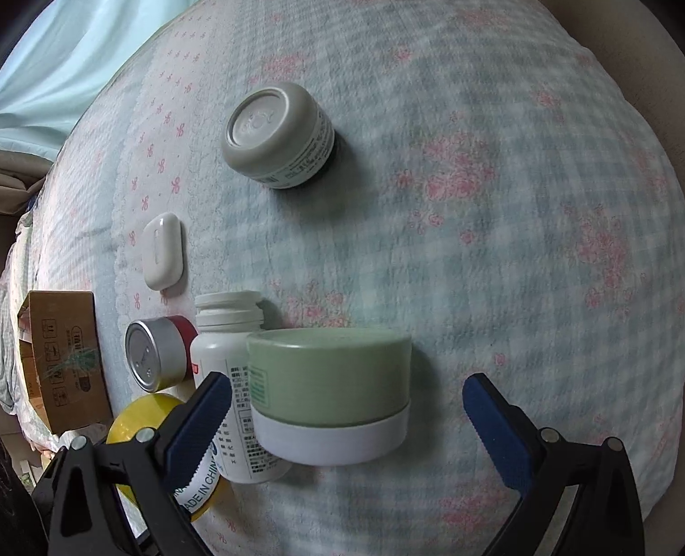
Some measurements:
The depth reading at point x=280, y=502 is 14.4 centimetres.
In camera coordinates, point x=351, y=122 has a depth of 14.3 centimetres.
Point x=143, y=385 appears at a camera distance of 14.9 centimetres.
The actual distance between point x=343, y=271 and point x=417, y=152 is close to 7.5 centimetres.
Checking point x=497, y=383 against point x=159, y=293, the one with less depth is point x=497, y=383.
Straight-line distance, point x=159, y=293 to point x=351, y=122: 19.5 centimetres.
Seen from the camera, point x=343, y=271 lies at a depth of 14.2 centimetres.
